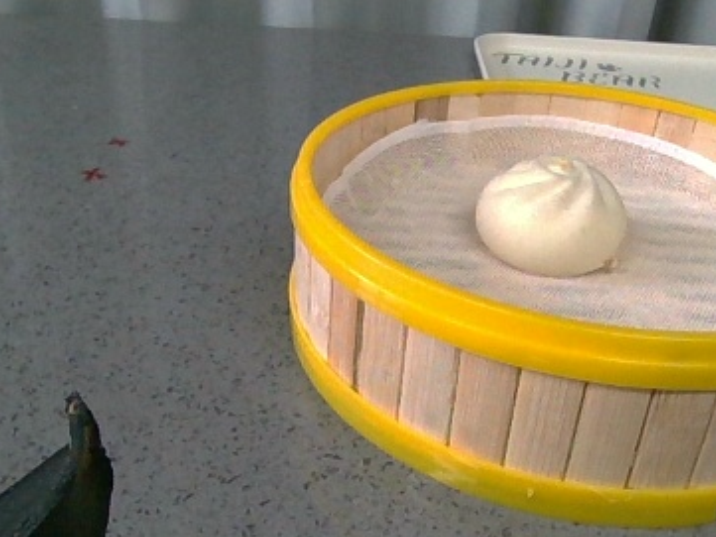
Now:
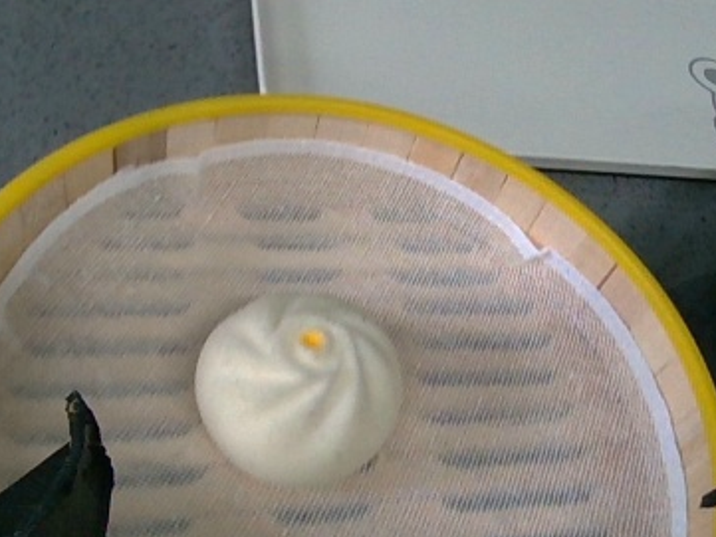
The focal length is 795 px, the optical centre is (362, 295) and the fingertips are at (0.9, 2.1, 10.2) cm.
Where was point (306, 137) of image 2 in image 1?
[542, 114]
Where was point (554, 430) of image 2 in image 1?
out of view
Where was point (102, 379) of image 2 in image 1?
[410, 224]
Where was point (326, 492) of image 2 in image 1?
[573, 280]
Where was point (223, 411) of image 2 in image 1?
[497, 210]
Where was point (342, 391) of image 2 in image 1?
[583, 188]
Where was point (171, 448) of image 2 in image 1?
[460, 255]
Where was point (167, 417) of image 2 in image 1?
[455, 242]
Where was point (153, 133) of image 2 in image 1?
[440, 97]
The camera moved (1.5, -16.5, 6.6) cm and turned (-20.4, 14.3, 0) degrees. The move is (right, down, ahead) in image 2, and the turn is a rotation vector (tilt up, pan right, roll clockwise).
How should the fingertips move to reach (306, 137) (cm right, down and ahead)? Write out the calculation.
Same point in image 1: (542, 114)
Lens distortion: small
Corrected for the turn = (542, 114) rotated by (20.4, -14.3, 0) degrees = (351, -217)
Disparity in y = -217 − 137 = -354 px
Pixels from centre = -217 − 295 = -512 px
Depth = (focal length × move down − pixels from centre × move ahead) ÷ disparity = (795 × (-16.5) − (-512) × 6.6) ÷ (-354) = (-13117.5 − (-3379.2)) ÷ (-354) = -9738.3 ÷ (-354) = 27.5 cm
Right of the camera = (x − centre x) × depth ÷ focal length = (306 − 362) × 27.5 ÷ 795 = -1.9 cm
Down from the camera = (y − centre y) × depth ÷ focal length = (137 − 295) × 27.5 ÷ 795 = -5.5 cm
Offset = (right, down, depth) − fingertips = (-1.9, -5.5, 27.5) − (0.9, 2.1, 10.2) = (-2.8, -7.6, 17.3) cm
Between the fingers? no
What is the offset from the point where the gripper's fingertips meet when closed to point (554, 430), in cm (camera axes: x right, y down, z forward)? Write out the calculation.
Same point in image 1: out of view, so can't triangulate
Depth ≈ 24.9 cm
Right of the camera = (x − centre x) × depth ÷ focal length = (554 − 362) × 24.9 ÷ 795 = 6.0 cm
Down from the camera = (y − centre y) × depth ÷ focal length = (430 − 295) × 24.9 ÷ 795 = 4.2 cm
Offset = (right, down, depth) − fingertips = (6.0, 4.2, 24.9) − (0.9, 2.1, 10.2) = (5.1, 2.1, 14.7) cm
Between the fingers? no
